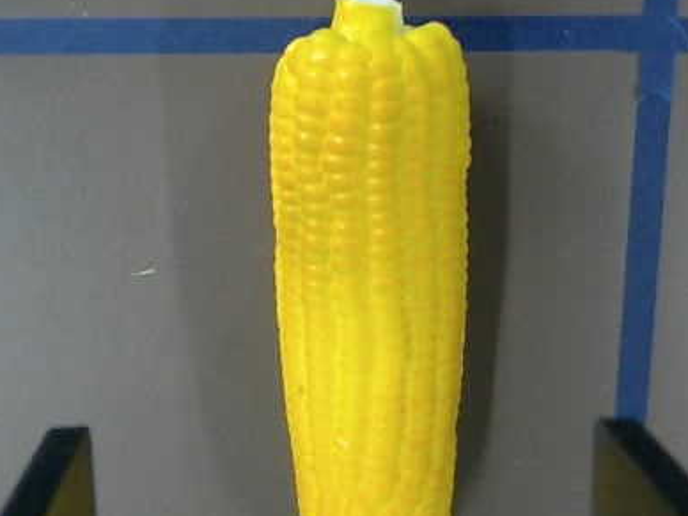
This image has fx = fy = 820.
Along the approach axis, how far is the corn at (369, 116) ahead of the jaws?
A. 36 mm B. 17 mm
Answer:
A
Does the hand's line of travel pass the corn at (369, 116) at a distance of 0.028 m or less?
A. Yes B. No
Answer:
B
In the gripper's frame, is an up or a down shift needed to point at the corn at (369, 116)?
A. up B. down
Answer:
A
